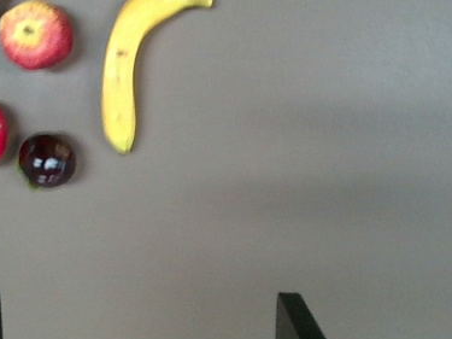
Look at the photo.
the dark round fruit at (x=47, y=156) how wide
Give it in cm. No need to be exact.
Somewhere near 6 centimetres.
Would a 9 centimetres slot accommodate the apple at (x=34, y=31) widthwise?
Yep.
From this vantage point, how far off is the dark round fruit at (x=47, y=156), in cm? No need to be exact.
It's roughly 48 centimetres from the lens.
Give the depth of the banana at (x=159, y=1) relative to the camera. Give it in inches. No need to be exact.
It's 19 inches away.
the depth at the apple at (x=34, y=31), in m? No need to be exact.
0.45 metres from the camera.
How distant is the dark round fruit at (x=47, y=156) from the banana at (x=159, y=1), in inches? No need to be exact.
~8 inches
